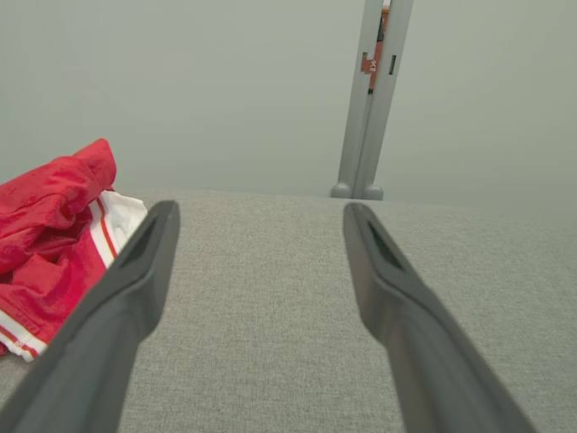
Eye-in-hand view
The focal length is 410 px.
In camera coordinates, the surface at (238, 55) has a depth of 71.5 centimeters.
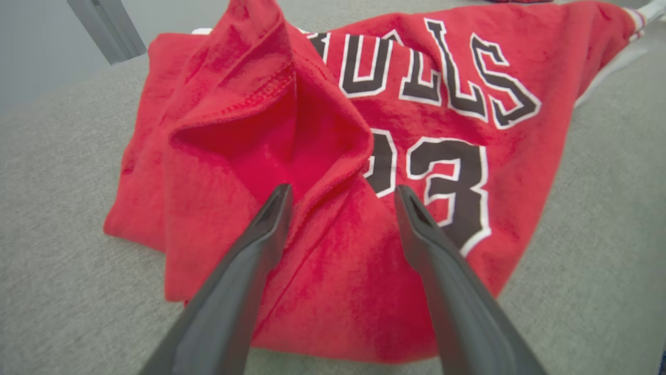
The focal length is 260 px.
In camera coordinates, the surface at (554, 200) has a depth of 15.3 centimeters.
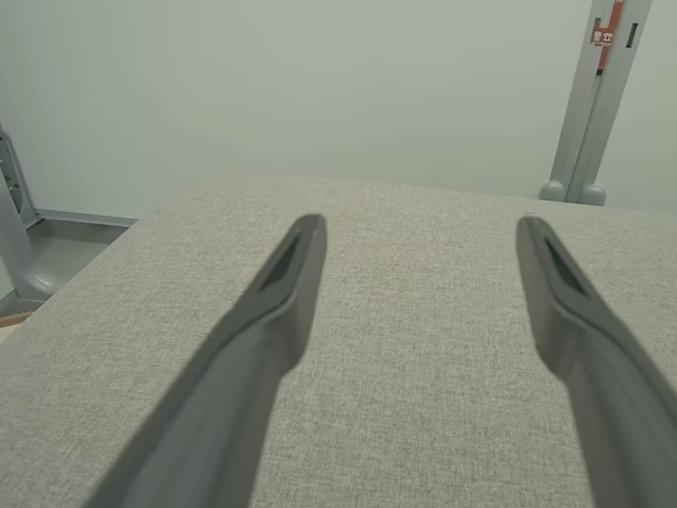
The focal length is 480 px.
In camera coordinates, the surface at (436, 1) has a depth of 62.7 centimeters.
